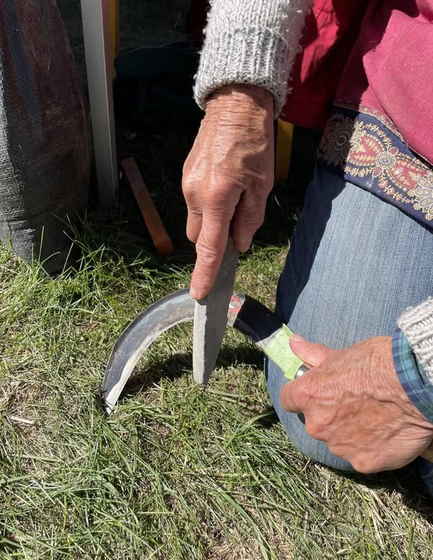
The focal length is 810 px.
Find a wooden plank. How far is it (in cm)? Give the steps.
Position in the image: (147, 207)
Opposite edges: (126, 159), (167, 254)
Size in the image = √((167 - 126)² + (254 - 159)²) = 103 px
Physical size ≈ 11.0 cm
Distance from the camera = focal length × physical size / size in the image = 810 × 11.0 / 103 = 86.5 cm
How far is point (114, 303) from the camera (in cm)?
80.6
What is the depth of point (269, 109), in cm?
61.9
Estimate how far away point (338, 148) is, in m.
0.696
